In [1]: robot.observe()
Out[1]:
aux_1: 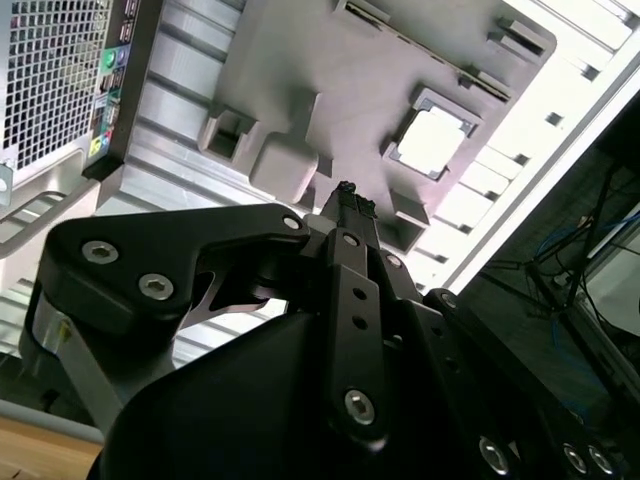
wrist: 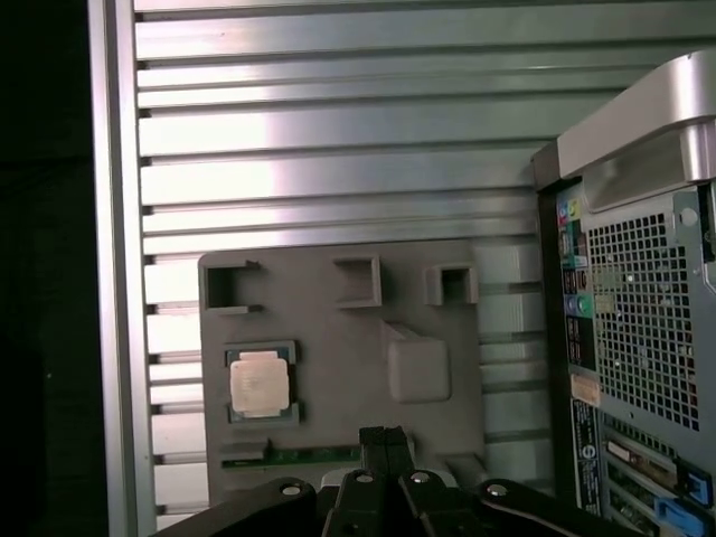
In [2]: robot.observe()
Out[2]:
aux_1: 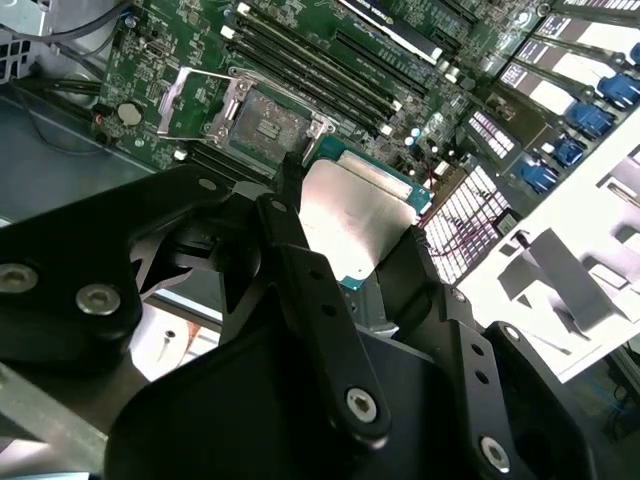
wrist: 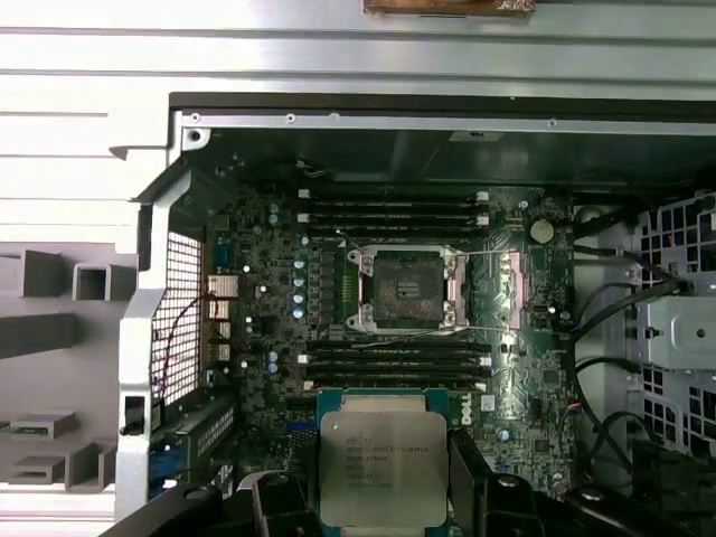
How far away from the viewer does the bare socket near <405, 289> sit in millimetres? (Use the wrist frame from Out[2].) 375mm
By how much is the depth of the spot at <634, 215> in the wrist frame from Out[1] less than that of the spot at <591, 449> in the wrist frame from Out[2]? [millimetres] 129mm
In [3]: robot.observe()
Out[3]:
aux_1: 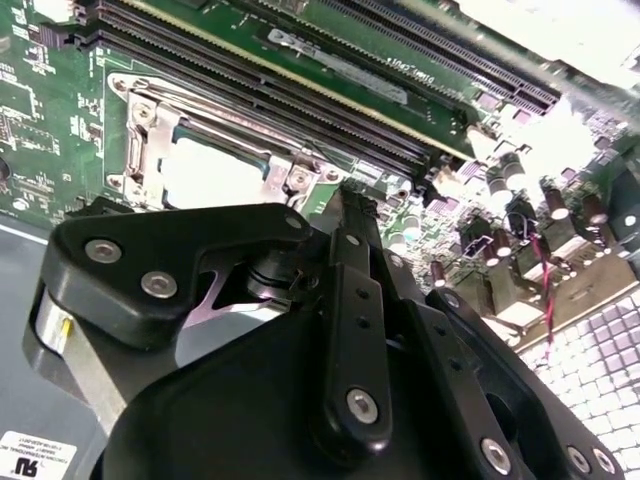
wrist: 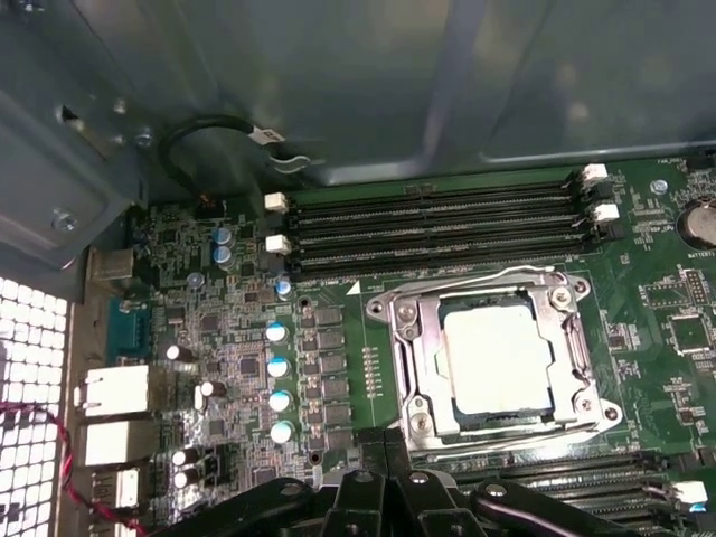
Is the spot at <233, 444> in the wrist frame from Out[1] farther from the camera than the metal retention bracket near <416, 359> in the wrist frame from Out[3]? yes
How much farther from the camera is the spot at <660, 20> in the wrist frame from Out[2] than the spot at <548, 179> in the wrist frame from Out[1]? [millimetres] 81mm
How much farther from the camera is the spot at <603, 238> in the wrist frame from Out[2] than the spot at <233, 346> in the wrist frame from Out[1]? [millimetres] 61mm
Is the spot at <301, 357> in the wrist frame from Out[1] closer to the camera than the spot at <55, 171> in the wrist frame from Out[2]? yes
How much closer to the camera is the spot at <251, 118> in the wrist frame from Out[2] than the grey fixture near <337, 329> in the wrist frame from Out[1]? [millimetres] 119mm
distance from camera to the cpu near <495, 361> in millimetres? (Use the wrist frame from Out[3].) 186mm
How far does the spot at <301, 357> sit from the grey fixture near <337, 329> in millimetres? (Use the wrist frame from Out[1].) 36mm
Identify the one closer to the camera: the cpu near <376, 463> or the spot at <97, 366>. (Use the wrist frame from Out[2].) the cpu near <376, 463>
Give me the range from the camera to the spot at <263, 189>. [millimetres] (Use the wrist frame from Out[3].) 215mm
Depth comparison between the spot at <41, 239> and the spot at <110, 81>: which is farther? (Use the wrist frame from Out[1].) the spot at <41, 239>
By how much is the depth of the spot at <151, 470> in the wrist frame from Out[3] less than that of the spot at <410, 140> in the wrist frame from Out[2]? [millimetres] 83mm
